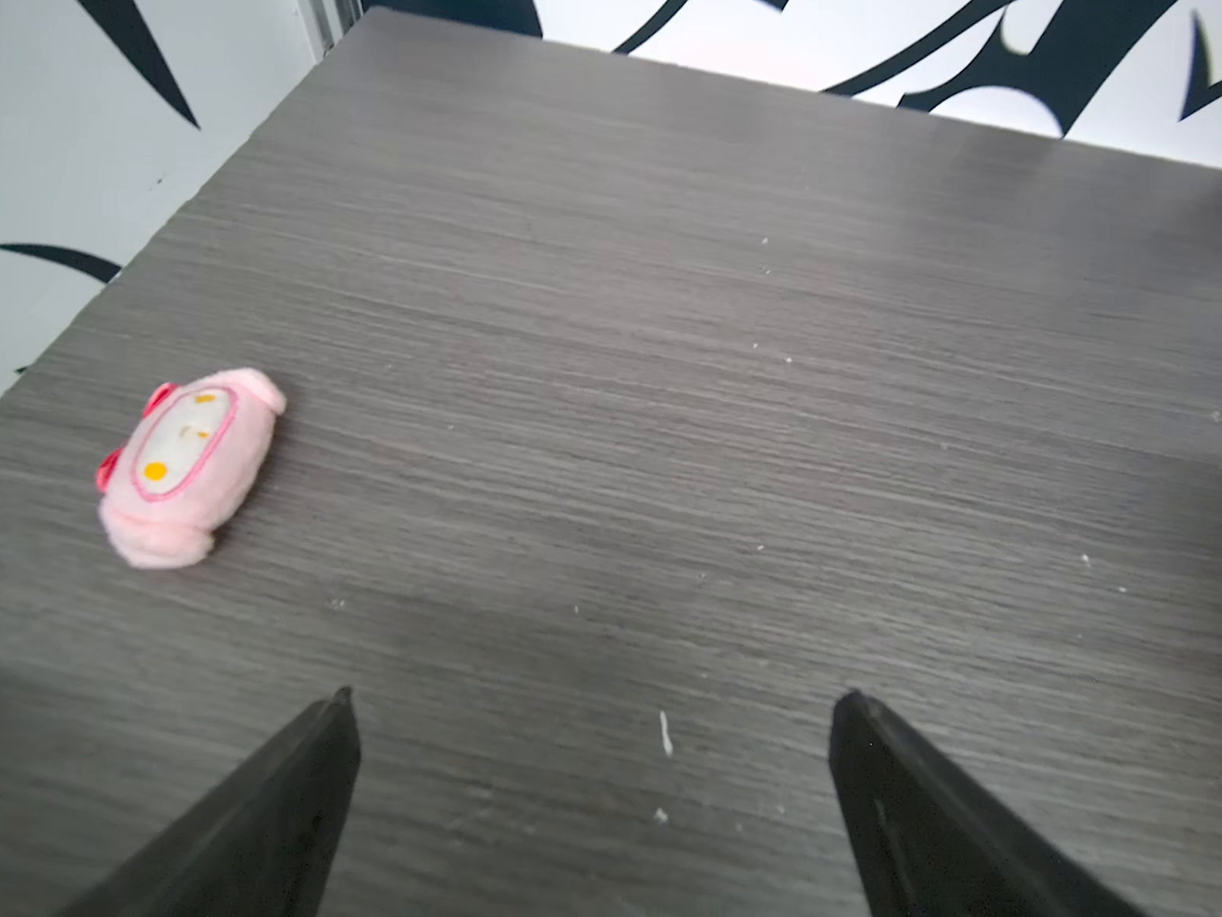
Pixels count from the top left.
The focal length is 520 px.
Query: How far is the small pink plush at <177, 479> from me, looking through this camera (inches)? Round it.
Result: Looks like 6 inches.
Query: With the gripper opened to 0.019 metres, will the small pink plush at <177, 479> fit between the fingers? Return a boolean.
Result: false
